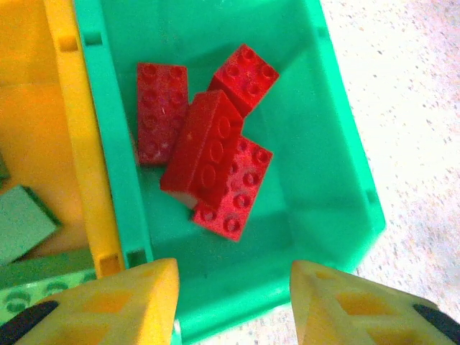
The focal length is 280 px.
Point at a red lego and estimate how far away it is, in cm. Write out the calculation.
Position in the image: (162, 83)
Edges: (162, 65), (162, 164)
Apparent size = 164 - 65 = 99 px
Physical size ≈ 6.3 cm
Distance = focal length × physical size / apparent size = 280 × 6.3 / 99 = 17.8 cm
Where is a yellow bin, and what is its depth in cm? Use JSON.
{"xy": [50, 141], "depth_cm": 17.0}
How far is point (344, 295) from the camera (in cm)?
6.8
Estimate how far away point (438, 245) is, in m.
0.243
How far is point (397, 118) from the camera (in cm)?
25.4
